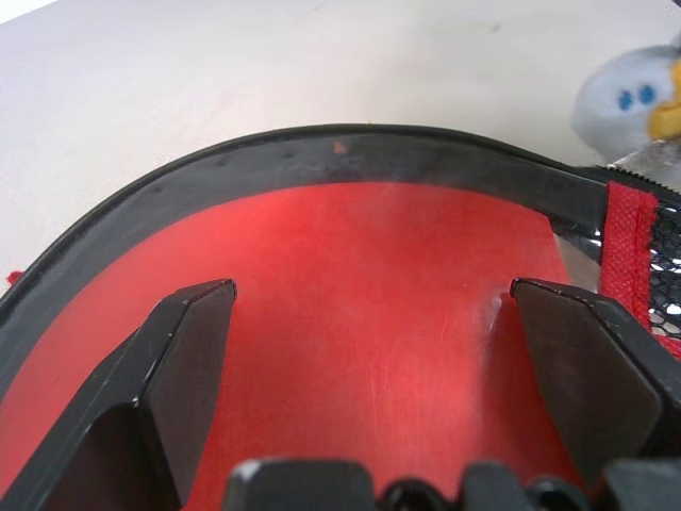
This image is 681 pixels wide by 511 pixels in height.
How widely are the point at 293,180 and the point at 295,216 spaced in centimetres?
1.7

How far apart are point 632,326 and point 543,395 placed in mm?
27

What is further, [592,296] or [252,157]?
[252,157]

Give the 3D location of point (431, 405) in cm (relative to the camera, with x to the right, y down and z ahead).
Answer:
(2.0, 3.3, 9.3)

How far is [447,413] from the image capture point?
9.1 centimetres

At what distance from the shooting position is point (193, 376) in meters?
0.073

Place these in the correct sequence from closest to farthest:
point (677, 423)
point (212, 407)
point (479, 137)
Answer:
point (677, 423)
point (212, 407)
point (479, 137)

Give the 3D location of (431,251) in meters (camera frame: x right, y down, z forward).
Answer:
(0.025, -0.002, 0.118)

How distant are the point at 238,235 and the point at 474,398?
0.259 feet

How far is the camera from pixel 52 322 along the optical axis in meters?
0.110

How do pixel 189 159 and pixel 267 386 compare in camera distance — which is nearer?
pixel 267 386

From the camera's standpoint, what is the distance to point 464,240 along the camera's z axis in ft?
0.390

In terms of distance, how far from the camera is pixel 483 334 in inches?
4.01

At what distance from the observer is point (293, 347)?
0.102 m

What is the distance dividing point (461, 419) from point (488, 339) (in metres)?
0.021

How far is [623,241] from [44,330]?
0.161 metres

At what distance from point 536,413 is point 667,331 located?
5.1 cm

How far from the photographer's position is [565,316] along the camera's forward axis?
80 millimetres

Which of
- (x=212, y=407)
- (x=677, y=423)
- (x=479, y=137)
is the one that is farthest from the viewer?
(x=479, y=137)

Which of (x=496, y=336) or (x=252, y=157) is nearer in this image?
(x=496, y=336)

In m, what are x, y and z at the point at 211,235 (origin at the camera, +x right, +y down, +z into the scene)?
(-0.039, -0.007, 0.127)

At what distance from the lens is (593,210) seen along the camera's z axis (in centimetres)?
12.0

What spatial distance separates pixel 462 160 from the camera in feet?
0.434
